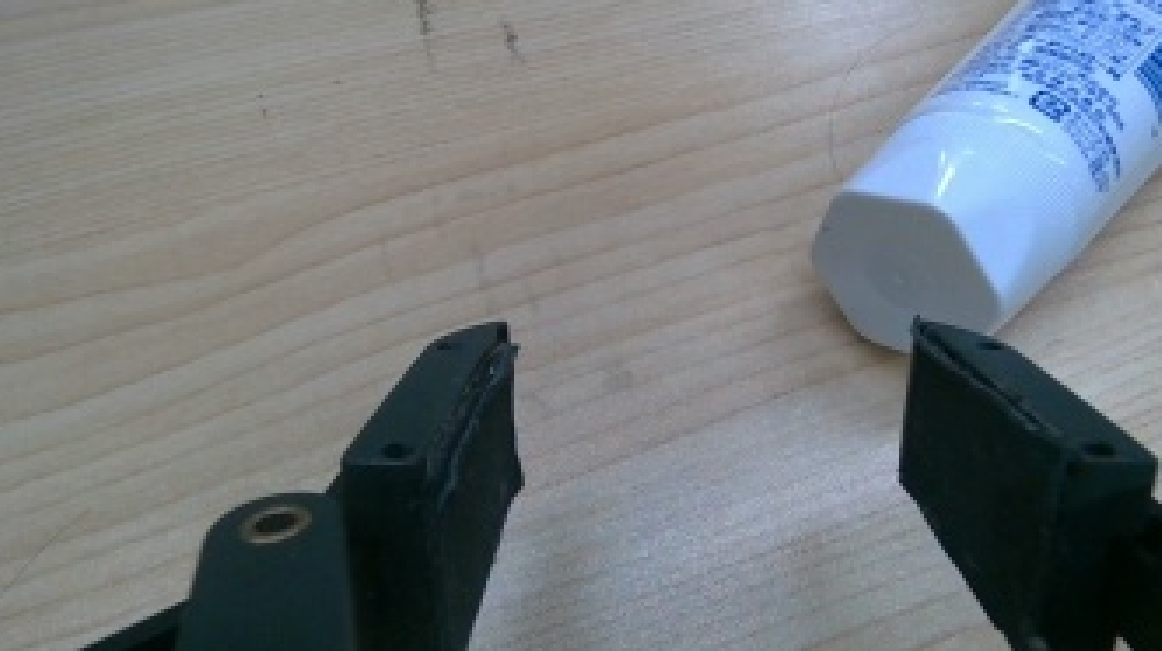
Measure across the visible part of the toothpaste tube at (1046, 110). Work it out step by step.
Real span ≈ 4.1 cm
Endpoints: (981, 42), (1131, 198)
Span in the image = √((1131 − 981)² + (198 − 42)²) = 216 px
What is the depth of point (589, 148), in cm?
17.8
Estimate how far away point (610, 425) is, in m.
0.144
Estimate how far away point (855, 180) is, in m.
0.129
